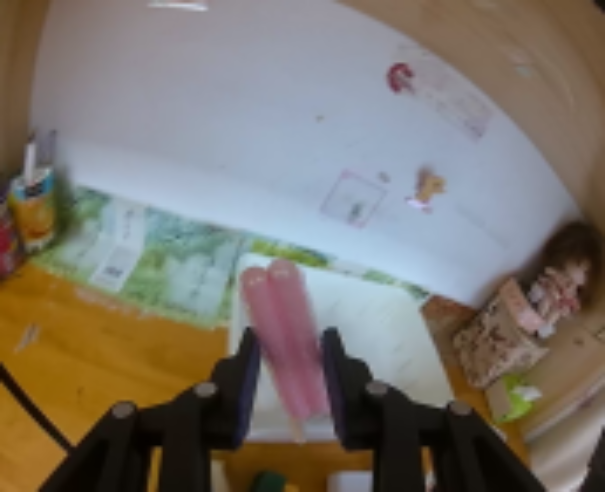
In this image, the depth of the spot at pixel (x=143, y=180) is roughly 0.34 metres.
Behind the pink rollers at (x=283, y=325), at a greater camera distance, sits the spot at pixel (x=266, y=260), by 0.28 metres.
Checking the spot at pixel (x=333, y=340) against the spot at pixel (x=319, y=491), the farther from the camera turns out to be the spot at pixel (x=319, y=491).
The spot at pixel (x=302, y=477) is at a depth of 0.24 metres.
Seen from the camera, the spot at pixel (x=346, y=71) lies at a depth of 0.28 metres.
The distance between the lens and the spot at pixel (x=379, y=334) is 0.49 metres.
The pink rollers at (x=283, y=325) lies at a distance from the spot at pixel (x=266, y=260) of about 0.28 metres.
